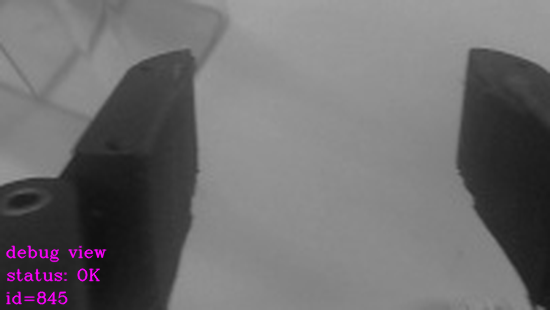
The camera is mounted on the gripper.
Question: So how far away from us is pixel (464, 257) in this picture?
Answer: roughly 16.2 cm

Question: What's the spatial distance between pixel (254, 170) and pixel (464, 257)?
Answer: roughly 6.5 cm

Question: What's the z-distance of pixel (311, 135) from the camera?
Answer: roughly 18.4 cm

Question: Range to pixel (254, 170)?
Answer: roughly 17.9 cm

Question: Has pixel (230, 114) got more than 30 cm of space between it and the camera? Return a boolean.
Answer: false

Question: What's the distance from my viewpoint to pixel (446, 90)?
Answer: roughly 18.9 cm

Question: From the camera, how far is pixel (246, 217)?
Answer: roughly 17.2 cm

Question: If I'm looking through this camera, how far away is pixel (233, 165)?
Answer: roughly 18.0 cm

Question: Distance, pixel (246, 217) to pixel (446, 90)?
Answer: roughly 7.7 cm

